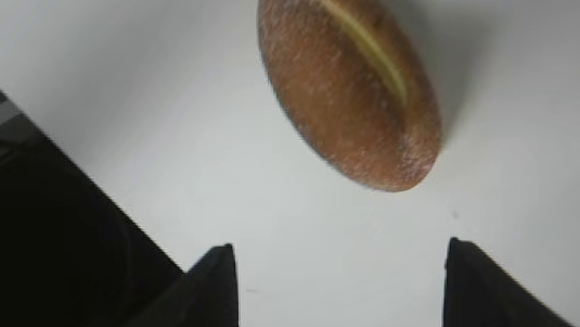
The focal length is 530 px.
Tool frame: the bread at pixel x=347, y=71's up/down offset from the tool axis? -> 2.2 centimetres up in the tool frame.
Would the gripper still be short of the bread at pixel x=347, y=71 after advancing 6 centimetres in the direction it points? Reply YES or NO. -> YES
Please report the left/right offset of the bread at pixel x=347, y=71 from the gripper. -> It's 0.5 centimetres to the right.
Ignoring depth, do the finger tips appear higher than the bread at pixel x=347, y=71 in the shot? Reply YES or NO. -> NO.
